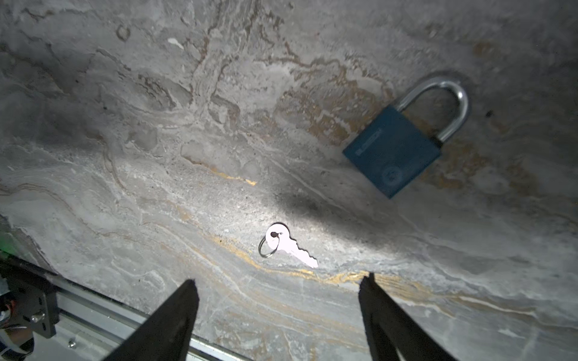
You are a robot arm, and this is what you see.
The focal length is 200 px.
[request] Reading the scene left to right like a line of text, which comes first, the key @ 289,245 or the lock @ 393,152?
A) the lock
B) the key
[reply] B
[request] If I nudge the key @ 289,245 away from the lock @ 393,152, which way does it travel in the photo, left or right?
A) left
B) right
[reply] A
